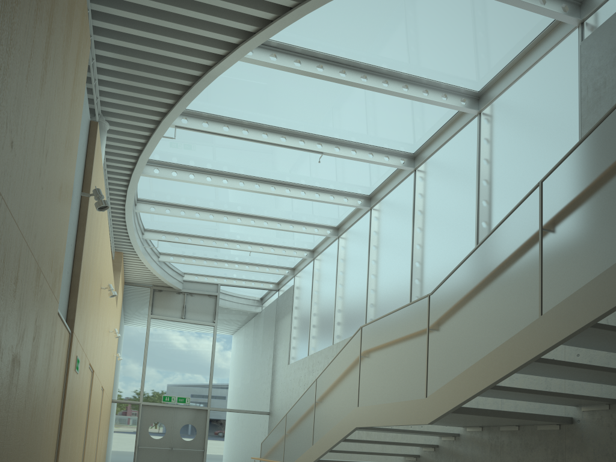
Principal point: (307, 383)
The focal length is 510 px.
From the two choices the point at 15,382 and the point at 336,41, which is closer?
the point at 15,382

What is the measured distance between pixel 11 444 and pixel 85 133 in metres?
3.31

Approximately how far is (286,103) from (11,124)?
19.8 feet

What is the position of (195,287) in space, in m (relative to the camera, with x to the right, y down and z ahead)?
(-3.50, -3.00, 15.86)

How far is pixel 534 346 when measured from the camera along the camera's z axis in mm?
3514

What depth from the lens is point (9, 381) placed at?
246 cm

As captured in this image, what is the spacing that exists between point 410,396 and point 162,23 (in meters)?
4.49

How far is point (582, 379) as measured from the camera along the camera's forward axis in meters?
4.35

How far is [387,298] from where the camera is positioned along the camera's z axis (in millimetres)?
9261

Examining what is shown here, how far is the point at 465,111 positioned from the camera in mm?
7079

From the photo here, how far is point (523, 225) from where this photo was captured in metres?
3.77

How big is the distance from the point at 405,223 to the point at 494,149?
2.31m

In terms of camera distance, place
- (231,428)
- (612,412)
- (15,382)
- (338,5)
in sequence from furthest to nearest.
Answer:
(231,428), (338,5), (612,412), (15,382)

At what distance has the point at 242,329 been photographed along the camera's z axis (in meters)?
16.2

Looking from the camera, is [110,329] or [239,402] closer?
[110,329]

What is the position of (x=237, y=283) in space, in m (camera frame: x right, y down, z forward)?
(-2.24, -3.22, 16.32)

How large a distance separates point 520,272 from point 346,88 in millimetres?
4612

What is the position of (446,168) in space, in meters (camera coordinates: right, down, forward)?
(2.11, -3.28, 7.80)

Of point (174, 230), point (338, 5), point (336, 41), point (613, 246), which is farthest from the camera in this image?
point (174, 230)

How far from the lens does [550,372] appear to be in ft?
13.4

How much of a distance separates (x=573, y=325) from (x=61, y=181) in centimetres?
338

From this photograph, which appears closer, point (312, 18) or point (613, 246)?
point (613, 246)

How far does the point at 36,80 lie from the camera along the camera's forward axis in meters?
2.38
